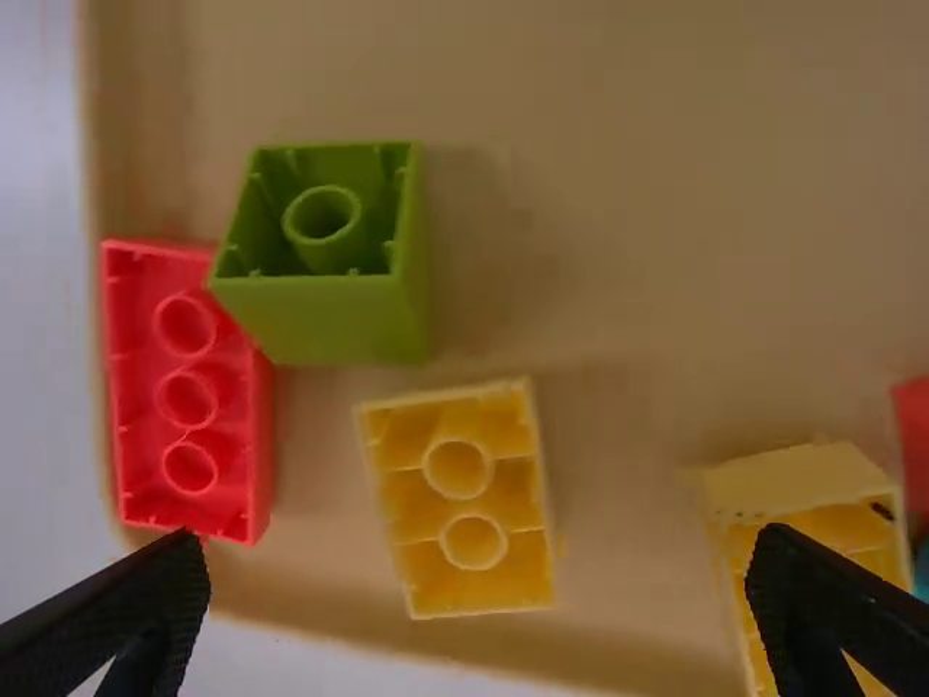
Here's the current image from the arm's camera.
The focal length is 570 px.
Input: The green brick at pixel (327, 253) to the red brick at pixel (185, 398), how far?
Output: 5.5cm.
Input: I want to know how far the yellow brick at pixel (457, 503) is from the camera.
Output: 11.3cm.
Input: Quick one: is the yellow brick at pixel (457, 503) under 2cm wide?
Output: No.
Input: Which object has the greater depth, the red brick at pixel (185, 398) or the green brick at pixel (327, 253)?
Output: The red brick.
